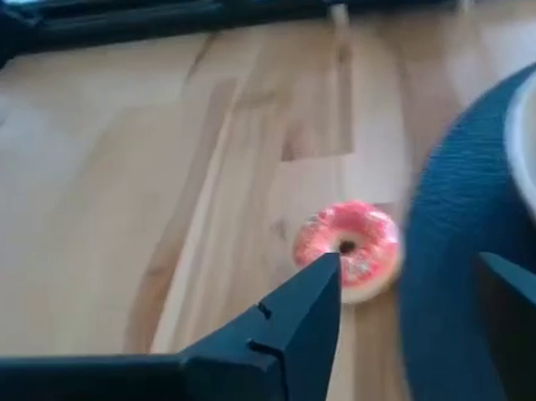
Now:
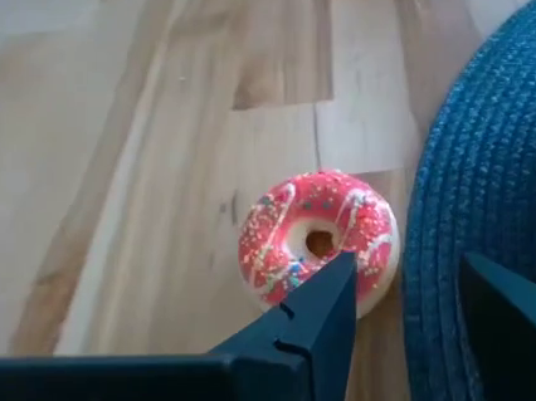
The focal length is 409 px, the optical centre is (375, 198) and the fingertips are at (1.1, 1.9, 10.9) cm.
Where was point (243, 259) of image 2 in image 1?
[297, 256]
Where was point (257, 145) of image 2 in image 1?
[298, 185]
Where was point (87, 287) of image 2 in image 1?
[180, 278]
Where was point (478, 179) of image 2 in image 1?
[453, 207]
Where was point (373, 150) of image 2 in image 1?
[380, 188]
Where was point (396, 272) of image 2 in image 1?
[398, 269]
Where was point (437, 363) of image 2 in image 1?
[429, 344]
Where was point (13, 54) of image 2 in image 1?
[122, 121]
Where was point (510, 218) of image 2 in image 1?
[474, 232]
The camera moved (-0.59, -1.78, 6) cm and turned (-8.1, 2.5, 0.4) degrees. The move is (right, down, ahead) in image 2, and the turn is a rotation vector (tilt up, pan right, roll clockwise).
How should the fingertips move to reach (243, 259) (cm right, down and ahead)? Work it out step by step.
Match in image 1: (297, 256)
Lens distortion: small
Corrected for the turn = (297, 256) rotated by (8.1, -2.5, -0.4) degrees = (279, 199)
Disparity in y = 199 - 259 = -60 px
Pixels from centre = 199 - 198 = 1 px
Depth = (focal length × move down - pixels from centre × move ahead) / disparity = (409 × (-1.78) - 1 × 6) / (-60) = (-728.02 - 6) / (-60) = -734.02 / (-60) = 12.2 cm
Right of the camera = (x - centre x) × depth / focal length = (243 - 375) × 12.2 / 409 = -3.9 cm
Down from the camera = (y - centre y) × depth / focal length = (259 - 198) × 12.2 / 409 = 1.8 cm
From the fingertips = (right, down, depth) - fingertips = (-3.9, 1.8, 12.2) - (1.1, 1.9, 10.9) = (-5.0, -0.1, 1.3) cm
If I closed now, would that point be between the fingertips? no
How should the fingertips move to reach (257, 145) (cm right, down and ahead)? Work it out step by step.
Match in image 1: (298, 185)
Lens distortion: small
Corrected for the turn = (298, 185) rotated by (8.1, -2.5, -0.4) degrees = (278, 127)
Disparity in x = 278 - 257 = 21 px
Pixels from centre = 278 - 375 = -97 px
Depth = (focal length × move right - pixels from centre × move ahead) / disparity = (409 × (-0.59) - (-97) × 6) / 21 = (-241.31 - (-582)) / 21 = 340.69 / 21 = 16.2 cm
Right of the camera = (x - centre x) × depth / focal length = (257 - 375) × 16.2 / 409 = -4.7 cm
Down from the camera = (y - centre y) × depth / focal length = (145 - 198) × 16.2 / 409 = -2.1 cm
From the fingertips = (right, down, depth) - fingertips = (-4.7, -2.1, 16.2) - (1.1, 1.9, 10.9) = (-5.8, -4.0, 5.3) cm
If I closed now, would that point be between the fingertips? no
